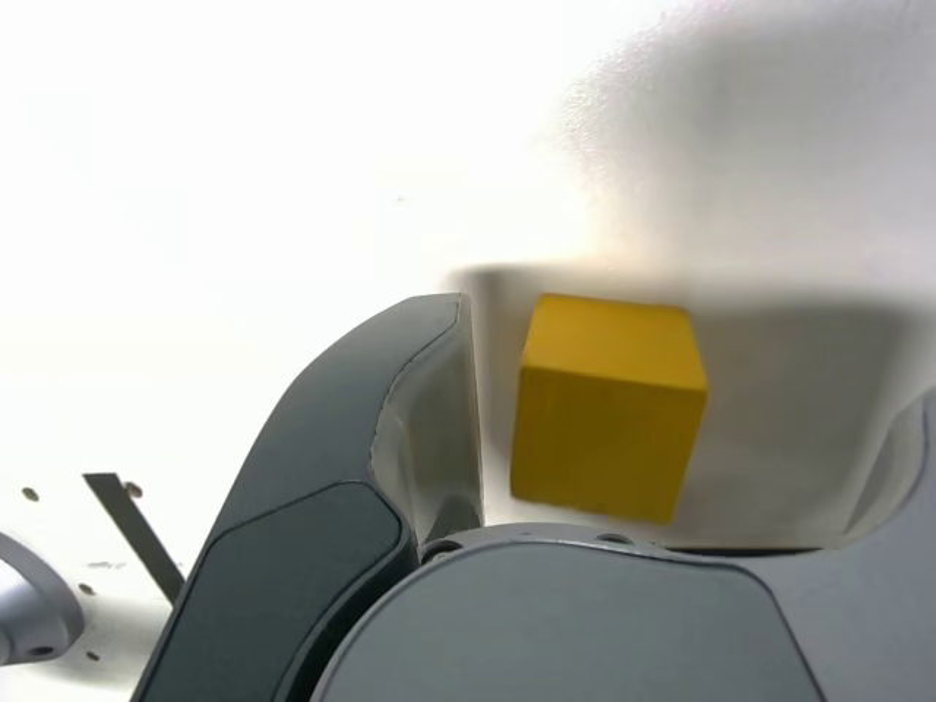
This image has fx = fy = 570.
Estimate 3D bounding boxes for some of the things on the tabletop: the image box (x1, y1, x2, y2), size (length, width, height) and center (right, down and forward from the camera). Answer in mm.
yellow cube: [510, 294, 708, 522], [38, 35, 46], [34, 10, 144] mm

